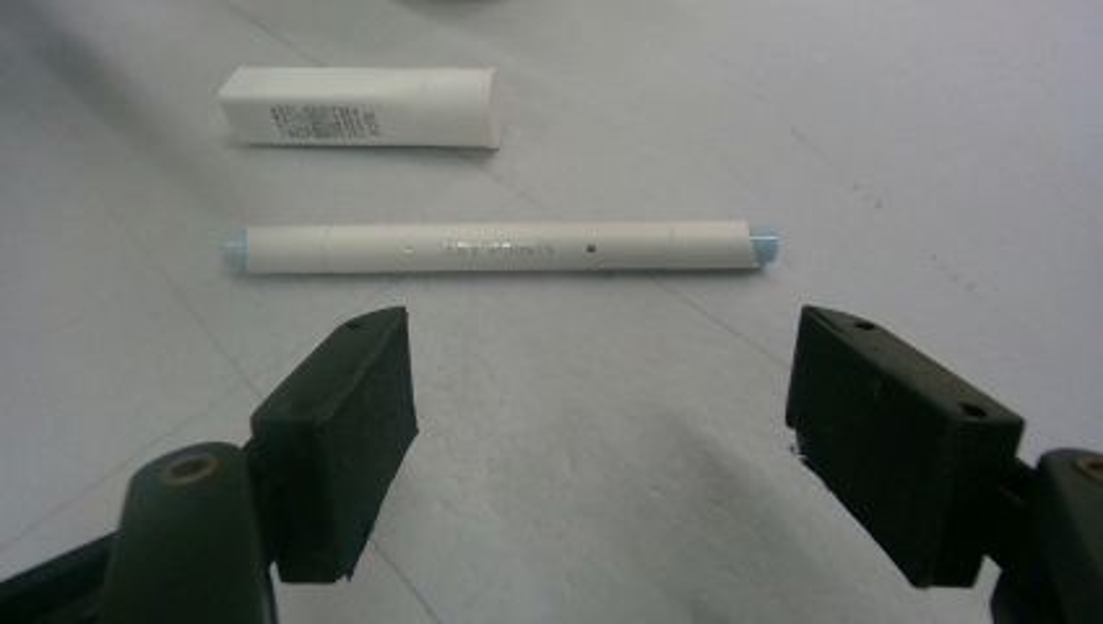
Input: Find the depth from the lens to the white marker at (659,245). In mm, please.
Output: 149 mm
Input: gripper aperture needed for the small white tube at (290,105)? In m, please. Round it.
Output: 0.02 m
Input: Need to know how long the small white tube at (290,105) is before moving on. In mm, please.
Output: 88 mm
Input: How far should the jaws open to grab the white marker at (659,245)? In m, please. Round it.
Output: 0.01 m
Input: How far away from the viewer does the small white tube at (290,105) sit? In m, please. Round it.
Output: 0.18 m
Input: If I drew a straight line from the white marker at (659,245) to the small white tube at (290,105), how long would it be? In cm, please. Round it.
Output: 12 cm
